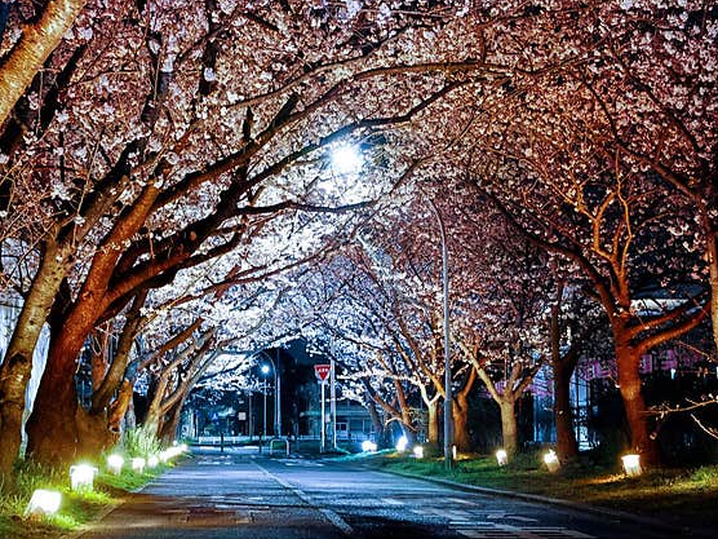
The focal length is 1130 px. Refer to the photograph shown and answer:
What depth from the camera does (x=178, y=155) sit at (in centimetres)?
1850

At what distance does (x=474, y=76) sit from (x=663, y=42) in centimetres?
502

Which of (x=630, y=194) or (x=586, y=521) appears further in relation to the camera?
(x=630, y=194)

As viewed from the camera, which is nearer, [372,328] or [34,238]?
[34,238]

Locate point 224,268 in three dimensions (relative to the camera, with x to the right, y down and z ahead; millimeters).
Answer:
(-3869, -34, 32472)

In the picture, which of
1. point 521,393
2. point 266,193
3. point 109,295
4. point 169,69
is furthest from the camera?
point 521,393

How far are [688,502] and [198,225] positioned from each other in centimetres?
1010

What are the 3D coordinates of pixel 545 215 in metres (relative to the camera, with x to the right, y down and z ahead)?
(4.58, -1.33, 27.76)

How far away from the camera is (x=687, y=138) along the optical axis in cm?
2178

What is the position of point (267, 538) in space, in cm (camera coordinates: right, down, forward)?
(-127, 373, 1561)

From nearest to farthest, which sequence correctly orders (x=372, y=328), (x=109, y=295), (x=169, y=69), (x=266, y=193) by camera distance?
1. (x=169, y=69)
2. (x=109, y=295)
3. (x=266, y=193)
4. (x=372, y=328)

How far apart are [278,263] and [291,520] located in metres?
12.9

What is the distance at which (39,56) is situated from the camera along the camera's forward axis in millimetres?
10552

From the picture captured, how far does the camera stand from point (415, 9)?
56.7 feet

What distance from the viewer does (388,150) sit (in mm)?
27795

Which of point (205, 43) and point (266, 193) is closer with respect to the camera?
point (205, 43)

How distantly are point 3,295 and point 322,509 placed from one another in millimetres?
9962

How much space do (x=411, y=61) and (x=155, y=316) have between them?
44.9ft

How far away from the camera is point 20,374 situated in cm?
1742

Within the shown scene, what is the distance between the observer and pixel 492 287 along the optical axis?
39.5 m

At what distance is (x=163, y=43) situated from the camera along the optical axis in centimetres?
1612

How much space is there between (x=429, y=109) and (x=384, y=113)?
35.0 inches

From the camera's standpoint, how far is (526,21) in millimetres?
21715
